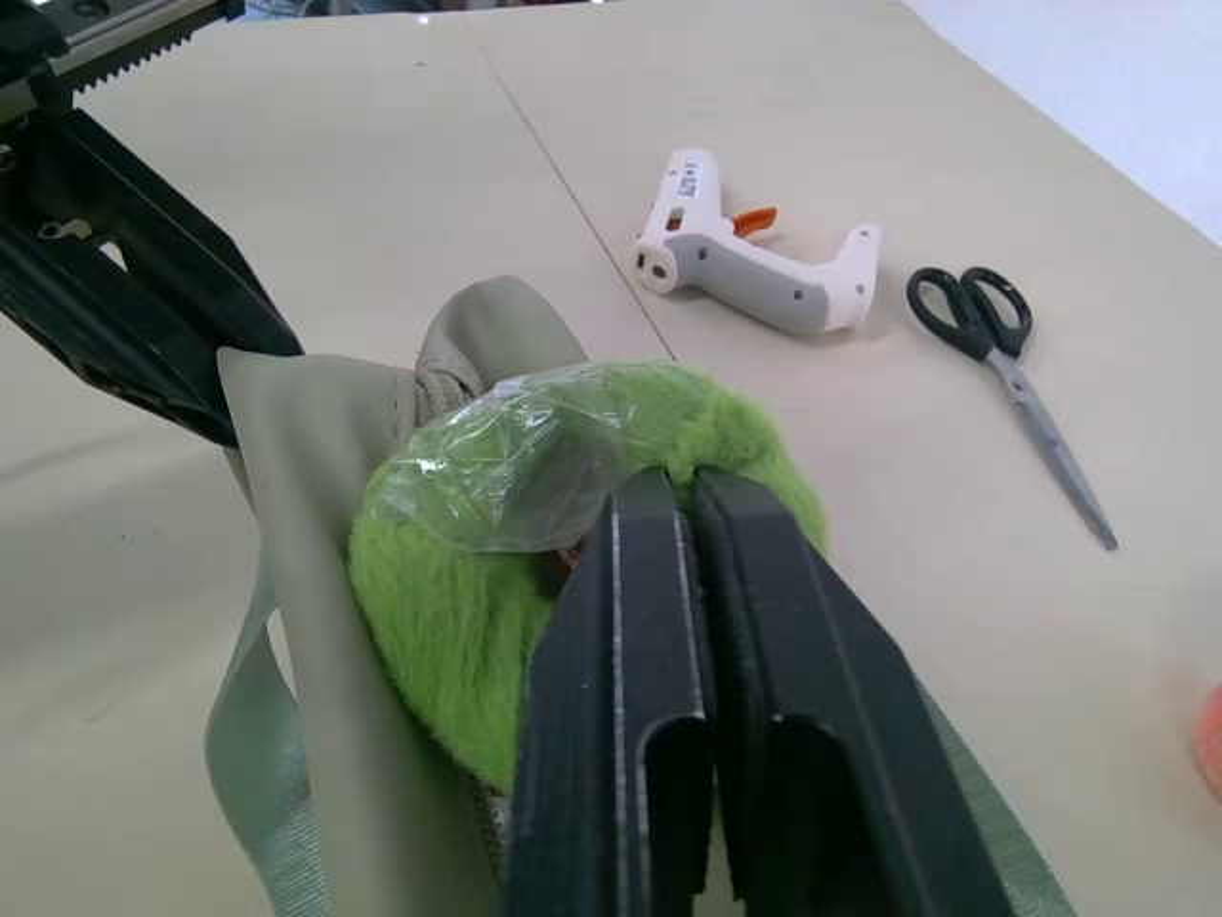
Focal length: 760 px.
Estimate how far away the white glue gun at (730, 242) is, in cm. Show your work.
Actual span ≈ 12.6 cm
Opposite edges: (652, 211), (872, 298)
Span in pixels = √((872 − 652)² + (298 − 211)²) = 237 px
Distance from the camera = focal length × actual span / span in pixels = 760 × 12.6 / 237 = 40.4 cm
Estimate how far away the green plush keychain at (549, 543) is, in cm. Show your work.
Actual span ≈ 6.1 cm
Opposite edges: (388, 668), (741, 397)
Span in pixels = √((741 − 388)² + (668 − 397)²) = 445 px
Distance from the camera = focal length × actual span / span in pixels = 760 × 6.1 / 445 = 10.4 cm
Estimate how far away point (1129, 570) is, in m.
0.312
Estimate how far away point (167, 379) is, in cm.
13.3
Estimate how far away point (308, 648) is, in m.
0.100
